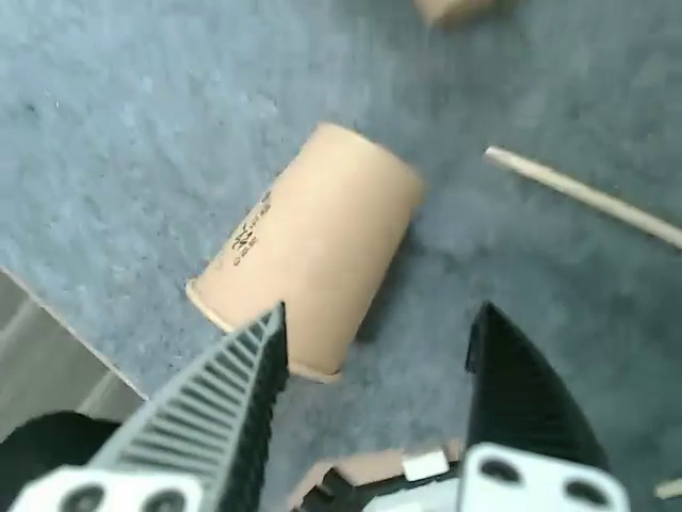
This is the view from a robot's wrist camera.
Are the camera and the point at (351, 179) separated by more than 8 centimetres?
yes
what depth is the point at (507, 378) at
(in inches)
approximately 3.9 inches
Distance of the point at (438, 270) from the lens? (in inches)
approximately 9.2 inches
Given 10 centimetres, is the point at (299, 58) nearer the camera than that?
no
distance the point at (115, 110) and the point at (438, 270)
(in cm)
approximately 18.7 centimetres
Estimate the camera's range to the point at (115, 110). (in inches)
approximately 10.0 inches
